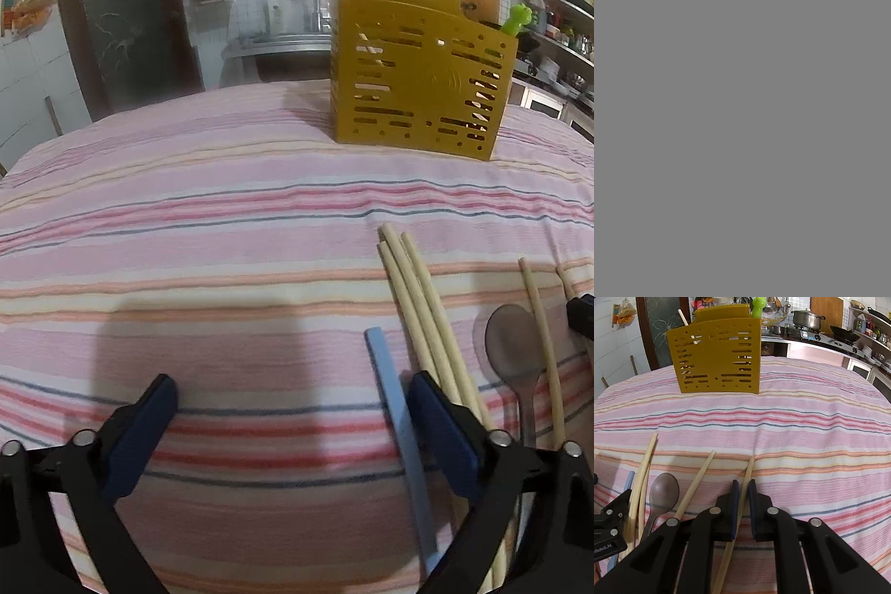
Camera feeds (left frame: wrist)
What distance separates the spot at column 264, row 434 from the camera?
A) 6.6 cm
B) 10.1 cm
B
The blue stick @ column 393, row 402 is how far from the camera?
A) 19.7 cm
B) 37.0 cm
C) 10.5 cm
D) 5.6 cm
C
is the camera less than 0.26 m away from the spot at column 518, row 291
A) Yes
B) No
A
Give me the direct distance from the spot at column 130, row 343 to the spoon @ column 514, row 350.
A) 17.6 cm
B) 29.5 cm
A
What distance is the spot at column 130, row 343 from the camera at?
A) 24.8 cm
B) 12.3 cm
B
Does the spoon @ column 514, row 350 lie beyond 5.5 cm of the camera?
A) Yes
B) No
A
